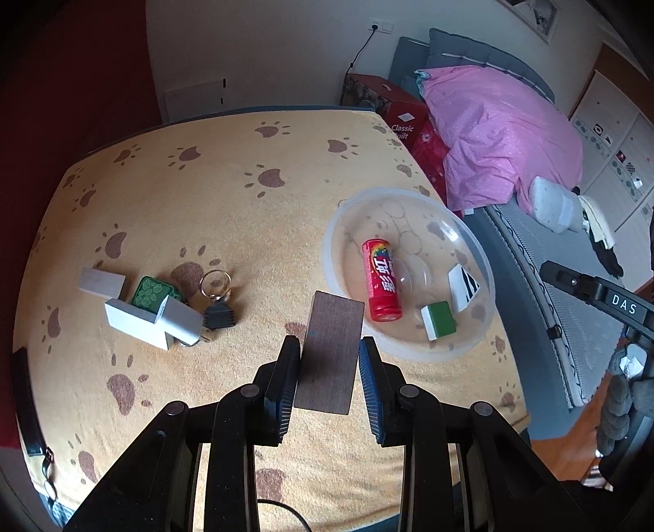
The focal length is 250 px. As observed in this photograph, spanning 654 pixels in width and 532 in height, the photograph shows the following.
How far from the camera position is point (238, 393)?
7.7cm

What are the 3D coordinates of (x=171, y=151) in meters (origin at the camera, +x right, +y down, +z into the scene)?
(-0.278, -0.225, 0.345)

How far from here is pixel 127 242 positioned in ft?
0.846

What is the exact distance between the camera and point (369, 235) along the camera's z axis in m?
0.319

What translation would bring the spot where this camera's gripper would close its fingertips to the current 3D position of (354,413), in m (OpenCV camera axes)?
(0.027, 0.098, 0.089)

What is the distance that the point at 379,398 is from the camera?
0.252 feet

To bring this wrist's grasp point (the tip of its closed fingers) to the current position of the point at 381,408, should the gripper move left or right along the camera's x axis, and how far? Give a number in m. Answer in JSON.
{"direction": "right", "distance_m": 0.018}

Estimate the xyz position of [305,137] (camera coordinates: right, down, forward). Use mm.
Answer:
(-39, -251, 401)

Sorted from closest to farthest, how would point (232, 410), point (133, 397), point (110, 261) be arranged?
point (232, 410) < point (133, 397) < point (110, 261)

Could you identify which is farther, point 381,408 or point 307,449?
point 307,449

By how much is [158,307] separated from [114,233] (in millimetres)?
167

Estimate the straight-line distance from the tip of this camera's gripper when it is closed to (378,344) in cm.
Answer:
10.6

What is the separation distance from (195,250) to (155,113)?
1519 millimetres

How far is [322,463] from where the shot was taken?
19.2 centimetres

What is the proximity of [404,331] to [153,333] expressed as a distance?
265mm

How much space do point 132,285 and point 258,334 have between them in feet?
0.564

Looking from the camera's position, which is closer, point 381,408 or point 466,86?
point 381,408

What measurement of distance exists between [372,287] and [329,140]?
0.982 ft

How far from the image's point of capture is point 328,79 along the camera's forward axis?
127.8cm

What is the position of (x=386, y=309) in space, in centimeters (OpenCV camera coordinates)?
(5.9, 3.2, 24.8)

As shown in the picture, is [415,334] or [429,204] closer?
[415,334]

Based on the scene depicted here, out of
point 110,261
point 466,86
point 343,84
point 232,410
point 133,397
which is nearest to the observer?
point 232,410

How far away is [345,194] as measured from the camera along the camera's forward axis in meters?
0.346

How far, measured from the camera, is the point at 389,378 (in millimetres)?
89

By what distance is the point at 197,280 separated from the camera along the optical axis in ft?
0.835

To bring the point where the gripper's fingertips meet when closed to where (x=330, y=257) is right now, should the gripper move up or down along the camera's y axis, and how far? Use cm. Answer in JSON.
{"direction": "up", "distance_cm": 5.6}

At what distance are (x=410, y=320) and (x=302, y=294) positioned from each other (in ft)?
0.410
